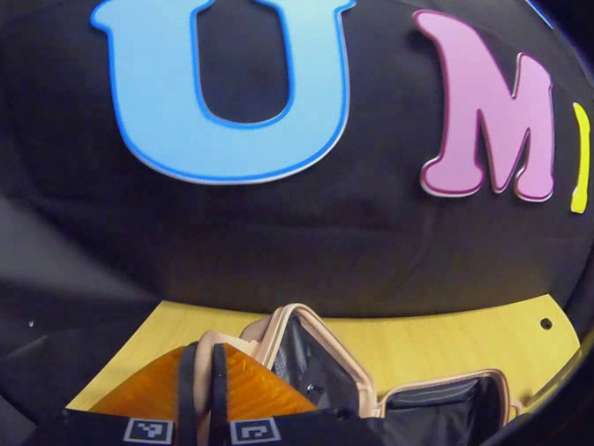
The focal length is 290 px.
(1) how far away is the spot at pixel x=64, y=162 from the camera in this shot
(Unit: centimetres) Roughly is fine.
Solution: approximately 31 centimetres
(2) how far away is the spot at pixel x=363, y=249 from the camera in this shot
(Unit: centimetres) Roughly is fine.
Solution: approximately 43 centimetres
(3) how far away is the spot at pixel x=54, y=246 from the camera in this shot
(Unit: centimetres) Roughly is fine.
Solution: approximately 38 centimetres
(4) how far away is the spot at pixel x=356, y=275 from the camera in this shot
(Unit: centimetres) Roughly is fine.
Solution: approximately 47 centimetres
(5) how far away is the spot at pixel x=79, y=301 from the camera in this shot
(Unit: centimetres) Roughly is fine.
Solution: approximately 43 centimetres
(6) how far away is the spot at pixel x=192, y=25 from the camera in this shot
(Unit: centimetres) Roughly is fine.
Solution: approximately 25 centimetres
